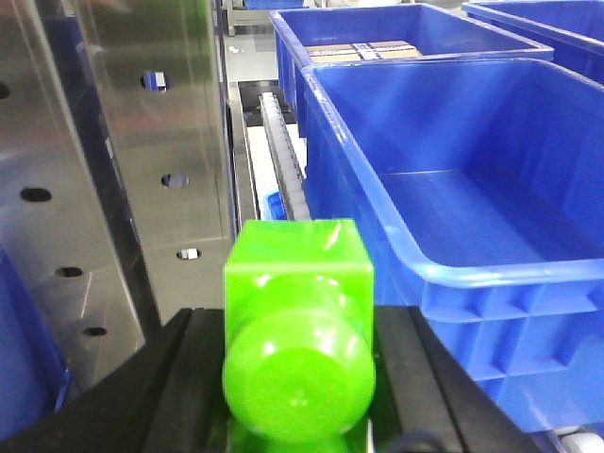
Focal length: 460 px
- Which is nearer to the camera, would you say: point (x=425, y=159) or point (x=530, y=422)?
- Point (x=530, y=422)
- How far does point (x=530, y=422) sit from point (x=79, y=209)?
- Approximately 312 millimeters
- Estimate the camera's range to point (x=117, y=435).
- Approximately 68 millimeters
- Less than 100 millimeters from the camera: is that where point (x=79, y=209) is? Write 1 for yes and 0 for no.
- 0
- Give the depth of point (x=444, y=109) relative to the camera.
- Approximately 630 millimeters
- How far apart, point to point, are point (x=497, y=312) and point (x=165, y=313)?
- Approximately 186 millimeters
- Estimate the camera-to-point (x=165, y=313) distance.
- Approximately 276 millimeters
